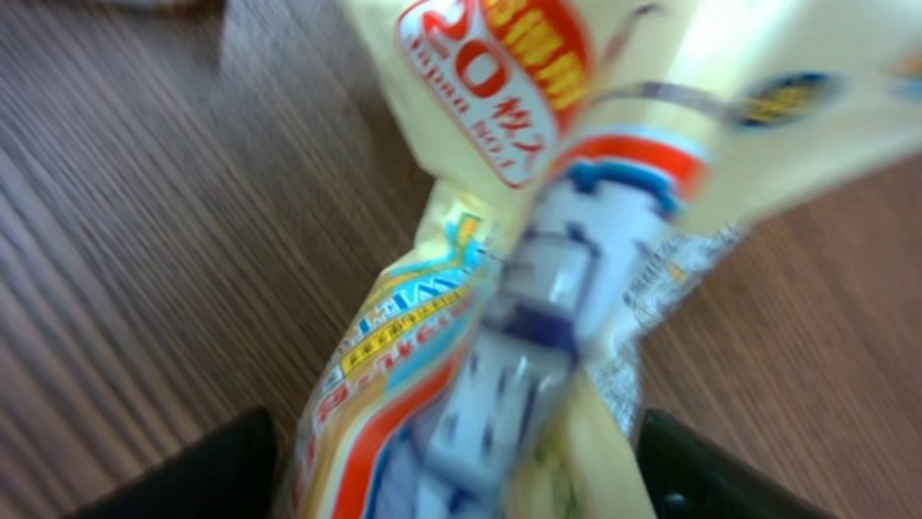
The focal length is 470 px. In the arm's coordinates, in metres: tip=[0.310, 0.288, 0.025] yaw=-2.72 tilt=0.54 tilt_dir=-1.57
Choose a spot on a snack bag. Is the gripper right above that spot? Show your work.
Snack bag: at (673, 120)
Where the gripper would land: (455, 430)
Error right in the picture: about 0.021 m
Error up in the picture: about 0.051 m
Picture right, in the arm's axes = (cos(yaw), sin(yaw)) = (cos(-2.72), sin(-2.72)) = (-0.912, -0.409)
Picture up, in the arm's axes = (-sin(yaw), cos(yaw)) = (0.409, -0.912)
Move = error right * picture right + error up * picture up = 0.021 * (-0.912, -0.409) + 0.051 * (0.409, -0.912) = (0.002, -0.055) m
New position = tip + move = (0.310, 0.288) + (0.002, -0.055) = (0.312, 0.233) m
Distance to move = sqrt(0.002^2 + (-0.055)^2) = 0.055 m
Lined up (within 0.02 m)? 0.055 >= 0.02, so no
